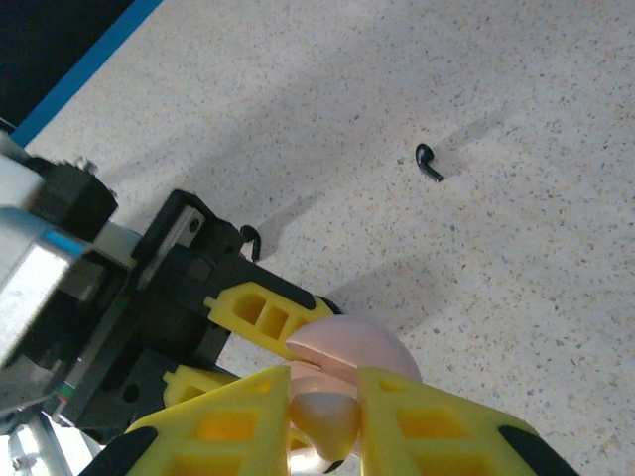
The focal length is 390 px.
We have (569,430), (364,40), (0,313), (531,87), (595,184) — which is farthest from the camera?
(364,40)

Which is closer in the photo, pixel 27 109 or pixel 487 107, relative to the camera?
pixel 487 107

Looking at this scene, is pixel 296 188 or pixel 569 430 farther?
pixel 296 188

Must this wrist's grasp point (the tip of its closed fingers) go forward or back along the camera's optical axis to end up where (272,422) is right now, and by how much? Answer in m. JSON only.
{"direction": "back", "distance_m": 0.028}

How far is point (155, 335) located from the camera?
0.485ft

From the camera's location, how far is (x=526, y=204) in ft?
0.874

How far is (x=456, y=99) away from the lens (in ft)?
1.040

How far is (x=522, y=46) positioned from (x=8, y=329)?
14.75 inches

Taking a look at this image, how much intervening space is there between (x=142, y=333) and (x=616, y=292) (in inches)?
10.14

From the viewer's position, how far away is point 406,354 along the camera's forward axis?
0.392 ft

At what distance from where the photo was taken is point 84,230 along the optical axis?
10.5 centimetres

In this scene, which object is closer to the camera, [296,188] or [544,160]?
[544,160]

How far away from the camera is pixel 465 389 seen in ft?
0.780

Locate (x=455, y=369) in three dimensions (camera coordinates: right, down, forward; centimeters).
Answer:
(8.6, 8.0, 24.4)

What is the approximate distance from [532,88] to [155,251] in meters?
0.297

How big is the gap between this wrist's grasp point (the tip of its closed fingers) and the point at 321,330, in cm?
2.9

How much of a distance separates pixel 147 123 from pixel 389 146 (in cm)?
29.3

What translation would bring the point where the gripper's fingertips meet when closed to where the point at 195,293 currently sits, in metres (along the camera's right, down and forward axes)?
(-0.046, -0.016, 0.047)

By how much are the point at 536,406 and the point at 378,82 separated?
0.282m

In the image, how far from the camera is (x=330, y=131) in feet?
1.148

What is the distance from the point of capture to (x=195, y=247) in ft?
0.557

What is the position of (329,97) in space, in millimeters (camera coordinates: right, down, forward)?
(10, -136, 365)

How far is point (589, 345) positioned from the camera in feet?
0.734

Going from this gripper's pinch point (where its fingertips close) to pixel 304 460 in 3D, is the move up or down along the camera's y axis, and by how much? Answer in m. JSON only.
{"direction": "down", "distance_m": 0.019}

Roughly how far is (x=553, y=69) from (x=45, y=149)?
1.901 ft

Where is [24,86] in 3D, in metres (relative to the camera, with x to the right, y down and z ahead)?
(-0.427, -0.225, 0.557)

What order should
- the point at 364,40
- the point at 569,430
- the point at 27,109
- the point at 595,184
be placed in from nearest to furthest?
the point at 569,430
the point at 595,184
the point at 364,40
the point at 27,109
